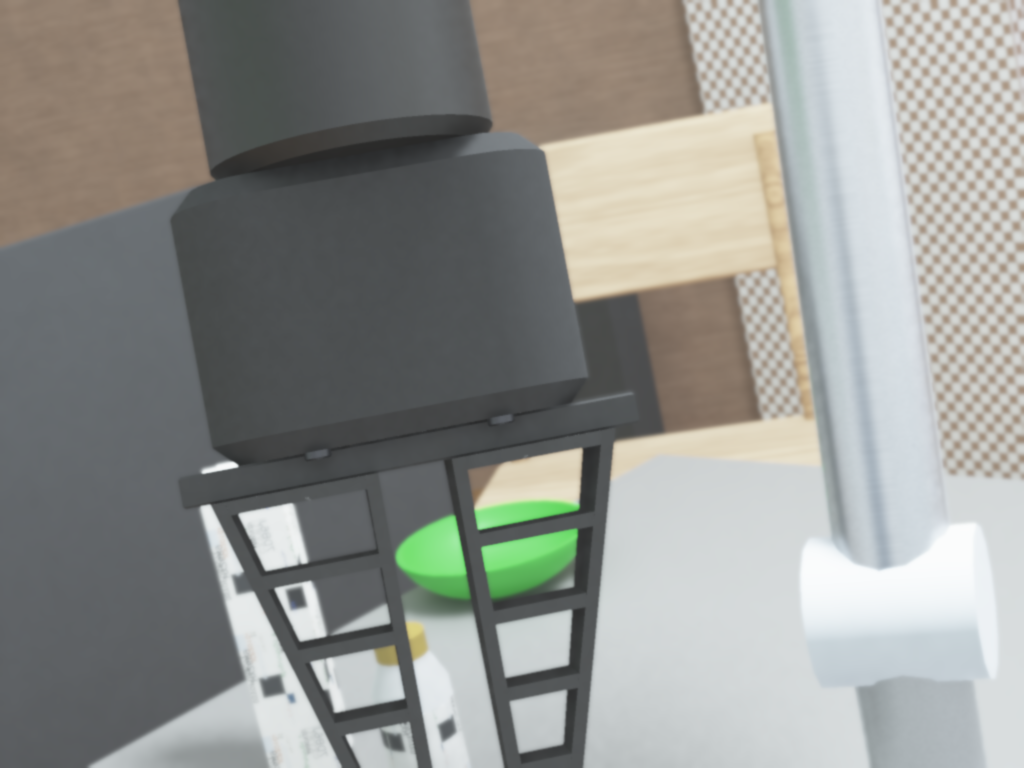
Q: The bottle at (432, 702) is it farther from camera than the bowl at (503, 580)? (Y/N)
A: N
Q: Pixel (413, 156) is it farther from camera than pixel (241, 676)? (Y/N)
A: N
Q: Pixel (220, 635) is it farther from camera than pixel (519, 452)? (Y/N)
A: Y
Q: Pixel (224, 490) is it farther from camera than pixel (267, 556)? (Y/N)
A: N
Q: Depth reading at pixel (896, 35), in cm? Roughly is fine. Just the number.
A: 310
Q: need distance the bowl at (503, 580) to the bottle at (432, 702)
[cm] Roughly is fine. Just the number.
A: 28
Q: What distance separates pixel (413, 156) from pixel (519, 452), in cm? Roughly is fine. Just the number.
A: 6
